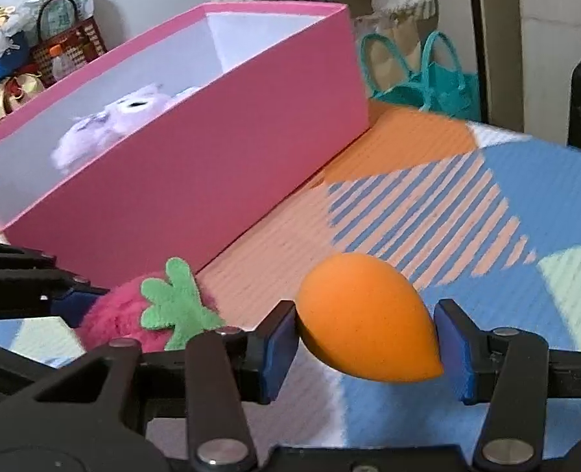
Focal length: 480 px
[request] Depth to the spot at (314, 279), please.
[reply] 14.3cm.
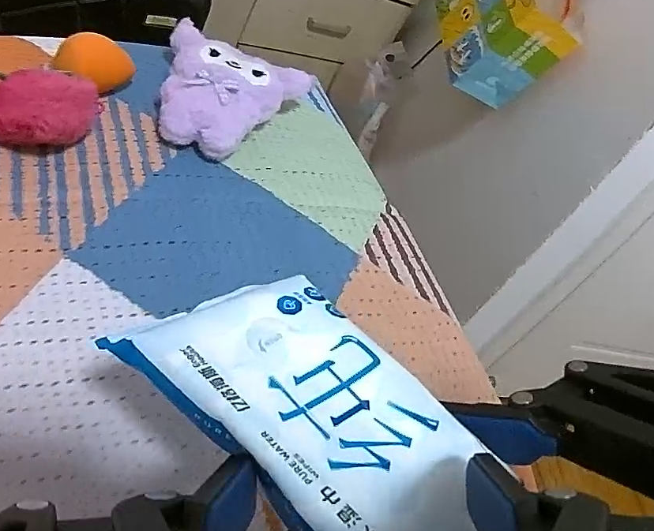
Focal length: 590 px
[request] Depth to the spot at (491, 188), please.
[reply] 98.2cm.
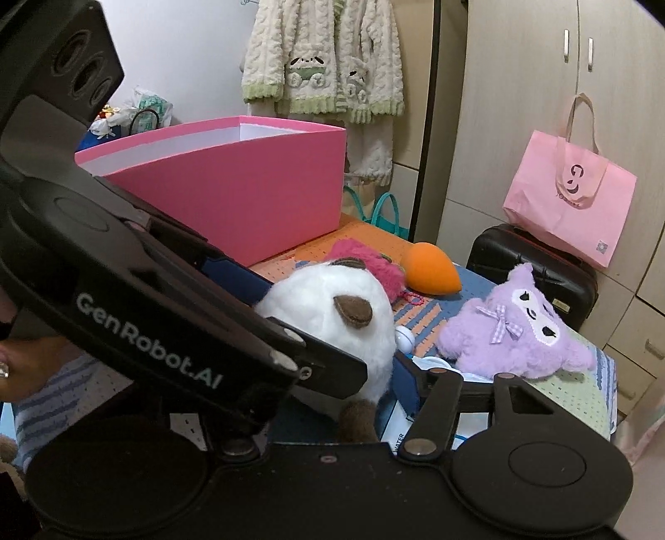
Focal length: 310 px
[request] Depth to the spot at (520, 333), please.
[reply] 16.4cm.
